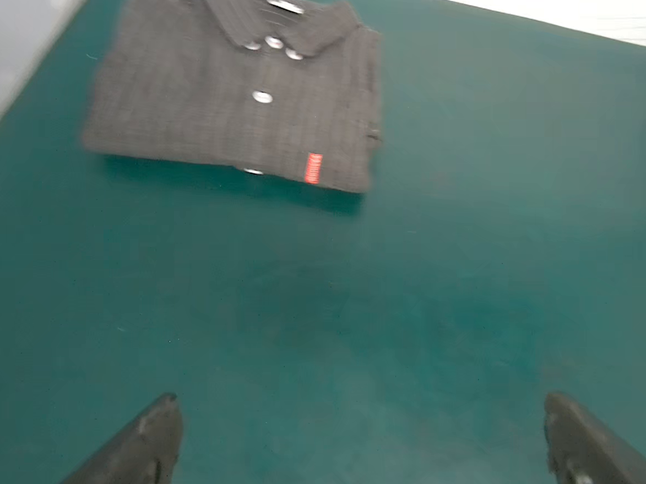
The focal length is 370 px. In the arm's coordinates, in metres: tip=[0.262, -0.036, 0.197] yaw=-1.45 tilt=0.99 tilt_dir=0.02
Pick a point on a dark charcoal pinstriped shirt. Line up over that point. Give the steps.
Dark charcoal pinstriped shirt: pixel (240, 95)
Spot straight below the gripper: (317, 437)
Gap right in the image ≈ -0.083 m
Gap up in the image ≈ 0.247 m
Image right, in the arm's axes = (cos(yaw), sin(yaw)) = (cos(-1.45), sin(-1.45)) = (0.121, -0.993)
Image up, in the arm's axes = (-sin(yaw), cos(yaw)) = (0.993, 0.121)
Move = gap right × image right + gap up × image up = -0.083 × (0.121, -0.993) + 0.247 × (0.993, 0.121) = (0.235, 0.112) m
Goal = tip + move = (0.262, -0.036) + (0.235, 0.112) = (0.497, 0.076) m
Length of the move = √(0.235² + 0.112²) = 0.260 m
Lined up already (within 0.02 m)? 0.260 ≥ 0.02, so no
